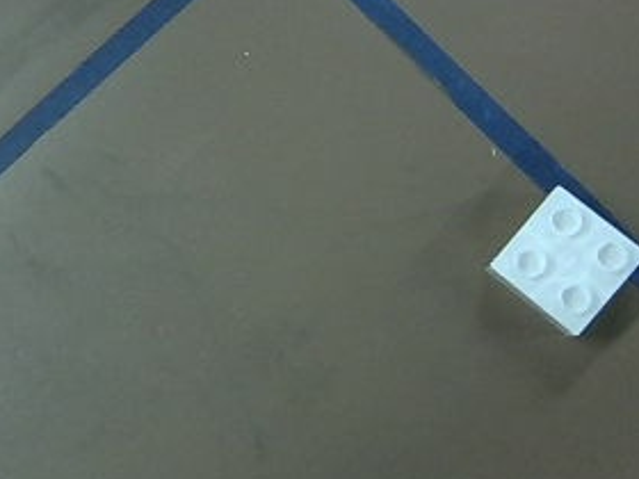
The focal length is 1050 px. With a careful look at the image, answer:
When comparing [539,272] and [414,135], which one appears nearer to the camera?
[539,272]

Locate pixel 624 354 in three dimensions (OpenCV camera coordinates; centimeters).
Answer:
(9.1, 3.4, 33.5)

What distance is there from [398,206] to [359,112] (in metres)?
0.033

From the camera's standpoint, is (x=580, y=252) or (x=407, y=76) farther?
(x=407, y=76)

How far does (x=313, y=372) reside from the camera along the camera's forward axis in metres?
0.340

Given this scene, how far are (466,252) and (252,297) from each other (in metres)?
0.069

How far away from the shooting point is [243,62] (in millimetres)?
351

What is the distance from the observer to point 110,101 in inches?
13.85

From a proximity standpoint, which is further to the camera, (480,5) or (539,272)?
(480,5)

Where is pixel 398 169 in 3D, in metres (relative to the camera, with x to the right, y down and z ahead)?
(0.025, -0.023, 0.344)

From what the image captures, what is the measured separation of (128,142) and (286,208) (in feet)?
0.190

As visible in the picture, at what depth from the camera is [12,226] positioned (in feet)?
1.147

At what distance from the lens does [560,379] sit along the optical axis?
0.335m

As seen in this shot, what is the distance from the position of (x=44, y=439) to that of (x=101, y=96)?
11.5cm

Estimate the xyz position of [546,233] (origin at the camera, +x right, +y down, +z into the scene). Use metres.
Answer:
(0.066, -0.002, 0.319)

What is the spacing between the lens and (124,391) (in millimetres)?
342

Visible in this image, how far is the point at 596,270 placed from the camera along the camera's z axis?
0.317 metres

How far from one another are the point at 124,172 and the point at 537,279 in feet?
0.446

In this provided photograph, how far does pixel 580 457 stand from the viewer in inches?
13.11

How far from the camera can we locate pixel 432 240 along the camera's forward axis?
0.342 m
